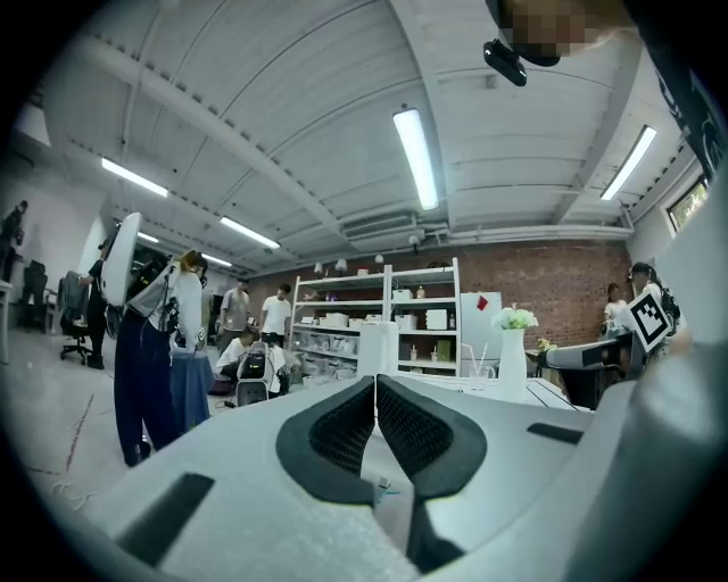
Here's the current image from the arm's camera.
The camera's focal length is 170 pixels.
Q: Of the spot at pixel <365, 150> and the spot at pixel <373, 283>, which is a longer way from the camera? Reply in plain English.
A: The spot at pixel <373, 283> is farther.
Q: What's the z-distance of the kettle at <378, 347> from the camera (m)? A rough figure will do. Reply in plain English.
A: Somewhere near 0.5 m.
Q: What's the depth to the spot at pixel <346, 227> (m)? A rough figure will do. Reply in plain English.
A: Maybe 3.1 m.
Q: Need the farther of the spot at pixel <387, 269> and the spot at pixel <273, 279> from the camera. Reply in plain English.
A: The more distant is the spot at pixel <273, 279>.
Q: The spot at pixel <389, 276> — depth (m)? A rough figure will do. Reply in plain English.
A: Depth: 2.5 m.
